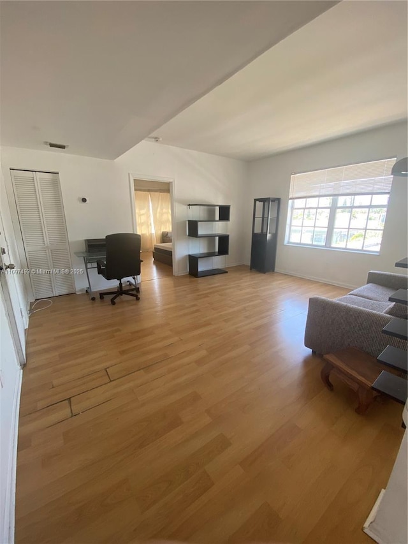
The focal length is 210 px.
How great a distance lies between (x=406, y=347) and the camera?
156cm

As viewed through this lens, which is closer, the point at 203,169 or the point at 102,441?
the point at 102,441

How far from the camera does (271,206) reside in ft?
17.0

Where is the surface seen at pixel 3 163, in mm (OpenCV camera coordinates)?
(-2894, -1564, 3033)

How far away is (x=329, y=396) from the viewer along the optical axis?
1684mm

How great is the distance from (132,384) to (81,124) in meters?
2.72

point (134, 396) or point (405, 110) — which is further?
point (405, 110)

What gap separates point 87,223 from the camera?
3.79 meters

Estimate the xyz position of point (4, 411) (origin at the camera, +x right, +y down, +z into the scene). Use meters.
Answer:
(-1.15, 0.80, 1.21)

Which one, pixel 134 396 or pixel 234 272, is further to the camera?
pixel 234 272

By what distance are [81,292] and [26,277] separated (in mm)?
849

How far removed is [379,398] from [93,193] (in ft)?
15.2

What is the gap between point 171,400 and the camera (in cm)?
164

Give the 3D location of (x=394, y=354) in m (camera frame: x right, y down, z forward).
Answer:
(1.02, 0.44, 1.13)

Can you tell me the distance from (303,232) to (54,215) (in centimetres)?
506

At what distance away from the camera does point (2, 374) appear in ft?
4.34

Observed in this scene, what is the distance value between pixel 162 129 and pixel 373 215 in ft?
13.2

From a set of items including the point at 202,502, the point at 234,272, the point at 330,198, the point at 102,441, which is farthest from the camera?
the point at 234,272

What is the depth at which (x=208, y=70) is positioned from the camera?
4.91ft

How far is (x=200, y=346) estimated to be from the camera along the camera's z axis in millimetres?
2316

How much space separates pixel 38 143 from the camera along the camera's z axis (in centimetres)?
292

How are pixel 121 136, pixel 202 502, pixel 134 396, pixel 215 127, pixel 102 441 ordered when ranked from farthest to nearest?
1. pixel 215 127
2. pixel 121 136
3. pixel 134 396
4. pixel 102 441
5. pixel 202 502

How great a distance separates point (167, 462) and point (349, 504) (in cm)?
96
